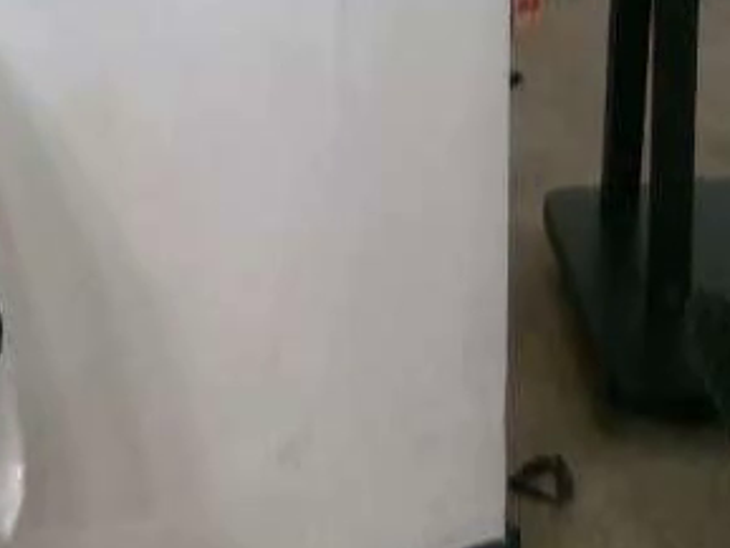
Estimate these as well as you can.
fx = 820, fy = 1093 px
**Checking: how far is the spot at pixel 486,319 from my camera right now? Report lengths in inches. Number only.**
25.0

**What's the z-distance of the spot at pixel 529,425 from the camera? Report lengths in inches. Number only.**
36.0

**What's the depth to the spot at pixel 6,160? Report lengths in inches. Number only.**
19.1

